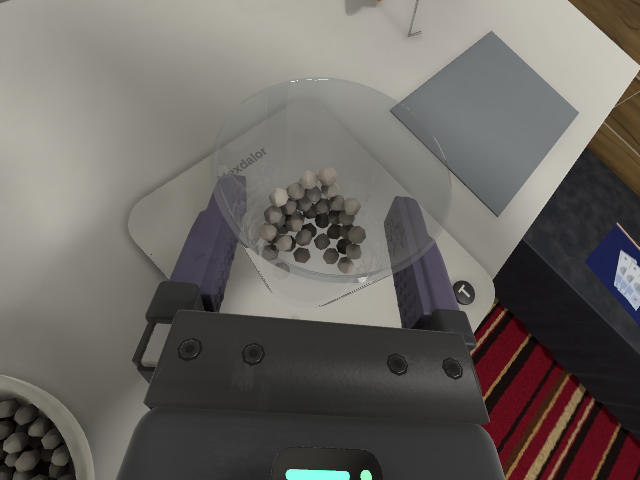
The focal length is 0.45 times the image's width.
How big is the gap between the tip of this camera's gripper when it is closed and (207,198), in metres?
0.103

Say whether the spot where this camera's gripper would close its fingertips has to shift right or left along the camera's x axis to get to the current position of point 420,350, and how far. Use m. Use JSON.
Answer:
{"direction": "right", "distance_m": 0.023}

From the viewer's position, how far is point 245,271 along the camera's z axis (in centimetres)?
19.1

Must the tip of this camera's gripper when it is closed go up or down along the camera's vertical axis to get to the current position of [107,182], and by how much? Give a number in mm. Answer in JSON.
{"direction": "up", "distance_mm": 22}

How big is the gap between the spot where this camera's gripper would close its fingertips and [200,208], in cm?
10.3

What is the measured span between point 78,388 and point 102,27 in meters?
0.265

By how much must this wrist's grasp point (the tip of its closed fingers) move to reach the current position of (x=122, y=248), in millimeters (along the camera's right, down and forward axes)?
(-128, 22, 66)

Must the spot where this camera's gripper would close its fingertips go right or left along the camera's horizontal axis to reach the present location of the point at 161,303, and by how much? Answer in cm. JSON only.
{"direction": "left", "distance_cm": 4.0}

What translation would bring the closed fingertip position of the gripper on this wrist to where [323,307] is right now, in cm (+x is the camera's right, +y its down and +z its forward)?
(0.2, 6.1, 6.7)

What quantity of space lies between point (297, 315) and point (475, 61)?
337 mm

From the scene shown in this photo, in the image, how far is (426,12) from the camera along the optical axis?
341mm

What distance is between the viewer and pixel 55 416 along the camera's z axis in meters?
0.124

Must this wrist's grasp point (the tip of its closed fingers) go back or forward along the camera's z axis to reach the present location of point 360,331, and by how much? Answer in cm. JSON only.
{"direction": "back", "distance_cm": 5.9}

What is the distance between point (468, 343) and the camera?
0.272 feet

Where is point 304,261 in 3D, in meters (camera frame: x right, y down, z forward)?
(-0.008, 0.010, 0.147)

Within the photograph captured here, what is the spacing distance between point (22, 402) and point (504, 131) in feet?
1.361

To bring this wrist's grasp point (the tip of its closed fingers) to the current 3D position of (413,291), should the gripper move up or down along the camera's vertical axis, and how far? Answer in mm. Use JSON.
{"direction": "down", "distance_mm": 34}

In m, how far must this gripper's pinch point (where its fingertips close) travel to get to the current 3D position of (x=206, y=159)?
0.117

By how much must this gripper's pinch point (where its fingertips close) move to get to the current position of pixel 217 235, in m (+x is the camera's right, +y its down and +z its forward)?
(-0.033, 0.015, -0.032)

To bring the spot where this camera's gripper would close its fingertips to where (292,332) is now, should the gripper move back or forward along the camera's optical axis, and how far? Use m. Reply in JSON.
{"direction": "back", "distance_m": 0.061}
